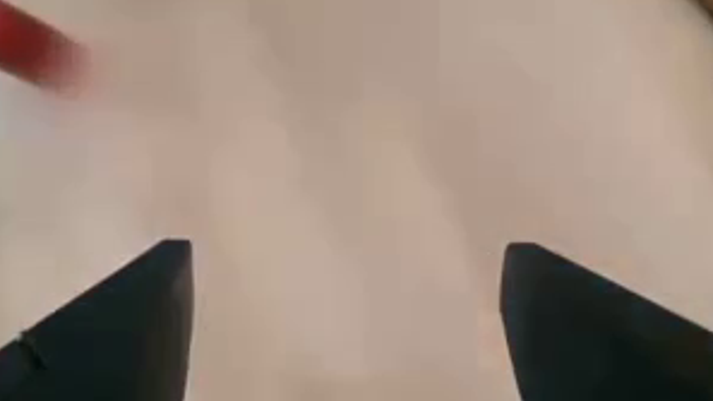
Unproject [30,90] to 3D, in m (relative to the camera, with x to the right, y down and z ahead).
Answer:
(-0.188, -0.064, 0.430)

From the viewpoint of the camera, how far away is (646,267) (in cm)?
29.9

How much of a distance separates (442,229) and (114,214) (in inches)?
6.73

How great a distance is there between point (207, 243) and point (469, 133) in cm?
13.2

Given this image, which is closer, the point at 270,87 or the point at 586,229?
the point at 586,229

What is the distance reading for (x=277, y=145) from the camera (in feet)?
1.20

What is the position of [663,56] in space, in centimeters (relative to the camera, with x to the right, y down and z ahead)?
(11.9, -5.7, 31.1)

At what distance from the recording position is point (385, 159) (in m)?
0.34

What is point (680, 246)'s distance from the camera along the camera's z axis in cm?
29.7

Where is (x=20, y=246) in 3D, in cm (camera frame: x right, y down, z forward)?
(-18.3, 2.5, 41.0)

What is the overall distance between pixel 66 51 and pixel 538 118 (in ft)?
0.84

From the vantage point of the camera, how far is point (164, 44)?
40.2 centimetres

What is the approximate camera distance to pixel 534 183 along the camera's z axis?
0.32 m

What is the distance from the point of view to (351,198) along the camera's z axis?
0.35 meters

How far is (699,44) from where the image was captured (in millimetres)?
308

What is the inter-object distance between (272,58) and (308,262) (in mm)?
102

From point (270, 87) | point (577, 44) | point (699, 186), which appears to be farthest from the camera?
point (270, 87)

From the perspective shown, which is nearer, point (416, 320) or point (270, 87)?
point (416, 320)

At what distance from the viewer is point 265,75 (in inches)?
14.77

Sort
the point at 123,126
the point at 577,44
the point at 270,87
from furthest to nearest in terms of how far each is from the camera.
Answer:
the point at 123,126 > the point at 270,87 > the point at 577,44

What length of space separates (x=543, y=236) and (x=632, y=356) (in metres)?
0.24

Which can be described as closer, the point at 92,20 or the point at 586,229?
the point at 586,229

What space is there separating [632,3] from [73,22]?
295 mm
